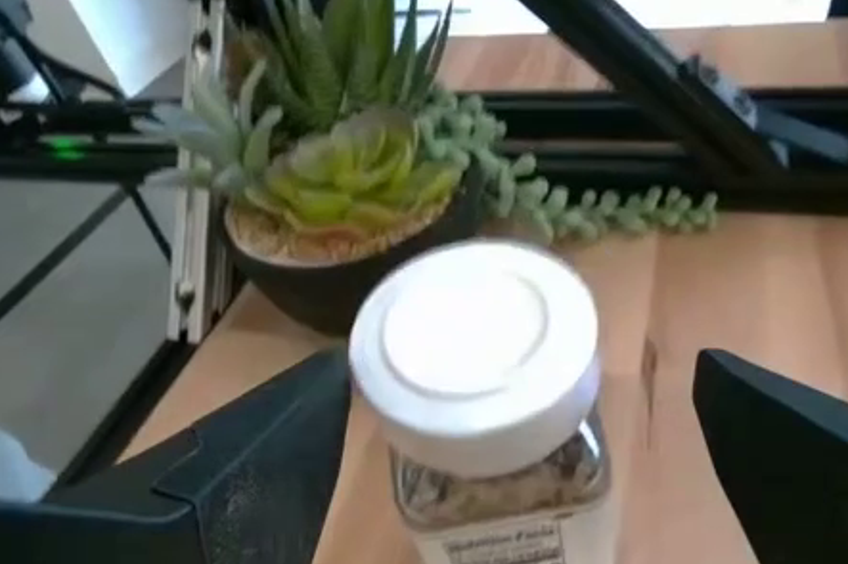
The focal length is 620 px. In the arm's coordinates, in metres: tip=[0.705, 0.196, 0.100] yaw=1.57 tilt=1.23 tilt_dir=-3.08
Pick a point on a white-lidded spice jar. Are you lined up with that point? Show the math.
White-lidded spice jar: at (481, 398)
Going straight down, the gripper lands at: (525, 374)
Gap right in the picture ≈ -0.008 m
Gap up in the picture ≈ -0.008 m
Picture right, in the arm's axes = (cos(yaw), sin(yaw)) = (cos(1.57), sin(1.57)) = (0.001, 1.000)
Picture up, in the arm's axes = (-sin(yaw), cos(yaw)) = (-1.000, 0.001)
Move = gap right × picture right + gap up × picture up = -0.008 × (0.001, 1.000) + (-0.008) × (-1.000, 0.001) = (0.008, -0.008) m
Goal = tip + move = (0.705, 0.196) + (0.008, -0.008) = (0.713, 0.188) m
Distance to move = √(0.008² + (-0.008)²) = 0.011 m
Lined up (within 0.02 m)? 0.011 < 0.02, so yes
